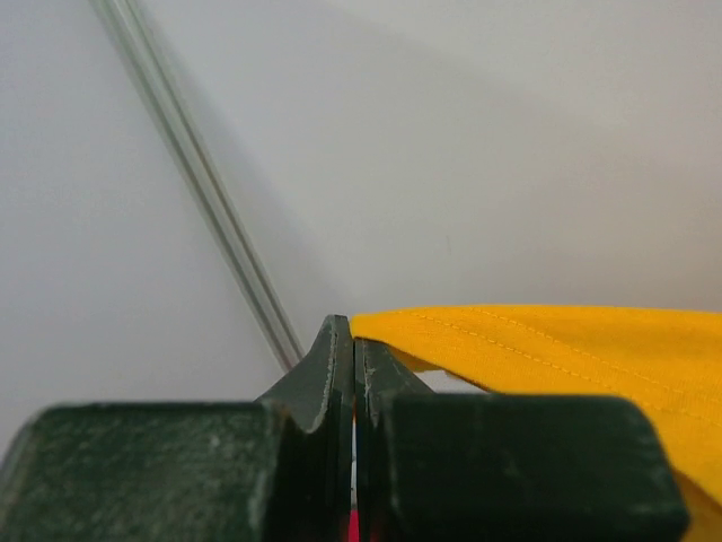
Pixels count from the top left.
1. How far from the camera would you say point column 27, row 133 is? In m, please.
0.401m
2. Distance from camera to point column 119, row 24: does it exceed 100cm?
no
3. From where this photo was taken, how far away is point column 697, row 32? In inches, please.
13.2in
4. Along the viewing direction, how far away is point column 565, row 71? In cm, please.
37.5cm
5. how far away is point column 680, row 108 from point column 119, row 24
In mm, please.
527mm
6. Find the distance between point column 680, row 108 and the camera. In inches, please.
14.3in
